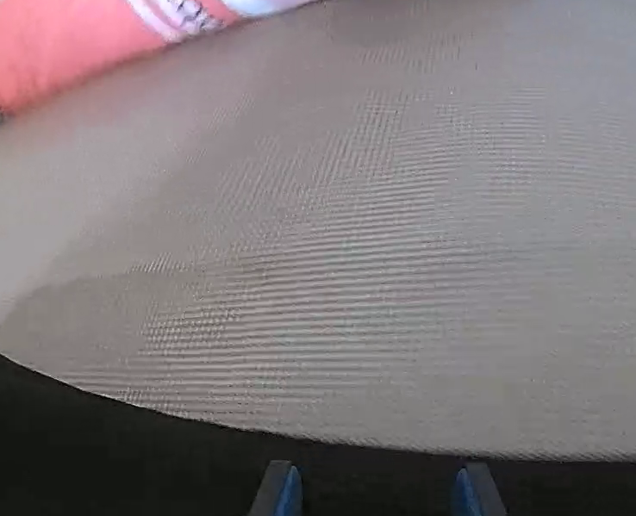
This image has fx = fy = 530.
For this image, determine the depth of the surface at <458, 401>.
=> about 6.4 in
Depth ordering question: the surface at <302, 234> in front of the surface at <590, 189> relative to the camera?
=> nope
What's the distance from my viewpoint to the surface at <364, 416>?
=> about 6.8 in
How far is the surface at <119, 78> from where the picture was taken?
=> about 17.6 in
